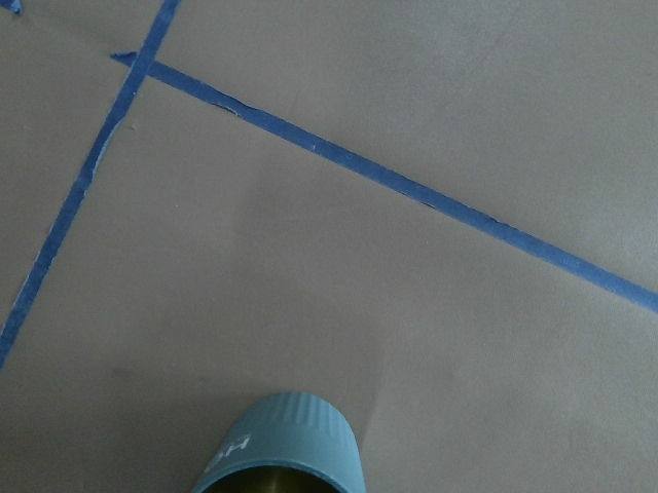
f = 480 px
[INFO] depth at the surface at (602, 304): 28.0 cm
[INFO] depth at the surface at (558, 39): 28.0 cm
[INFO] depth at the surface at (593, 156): 28.0 cm
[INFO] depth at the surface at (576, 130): 28.0 cm
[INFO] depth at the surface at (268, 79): 28.0 cm
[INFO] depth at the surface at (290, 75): 28.0 cm
